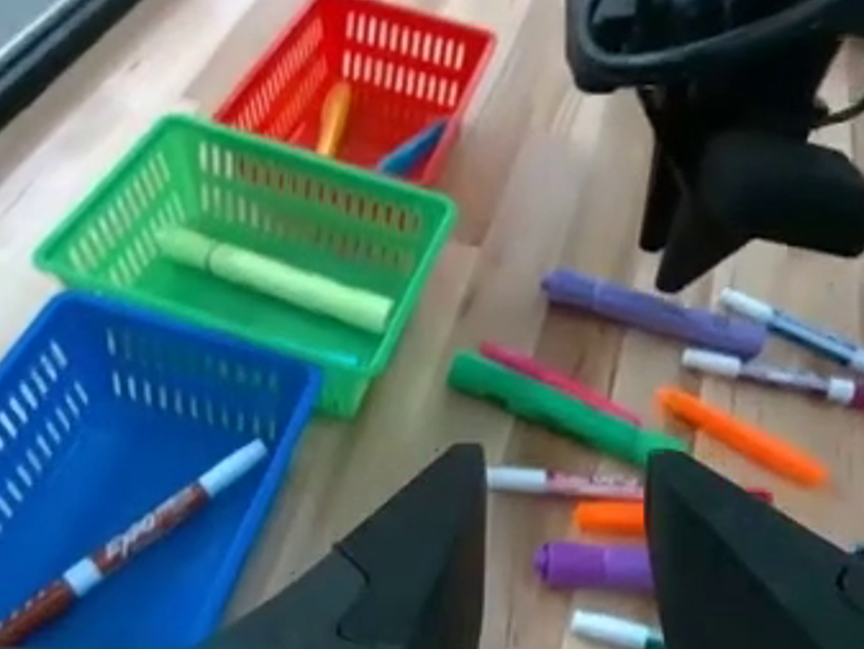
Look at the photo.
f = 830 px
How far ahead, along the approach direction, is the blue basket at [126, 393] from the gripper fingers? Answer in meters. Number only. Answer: 0.236
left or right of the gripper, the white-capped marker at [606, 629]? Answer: right
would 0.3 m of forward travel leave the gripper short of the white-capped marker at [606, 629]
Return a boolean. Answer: False
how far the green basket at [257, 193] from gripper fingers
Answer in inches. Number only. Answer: 14.1
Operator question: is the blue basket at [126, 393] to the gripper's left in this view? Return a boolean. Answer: True
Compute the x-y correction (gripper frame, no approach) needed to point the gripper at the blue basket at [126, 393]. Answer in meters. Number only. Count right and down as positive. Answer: [-0.176, 0.087]
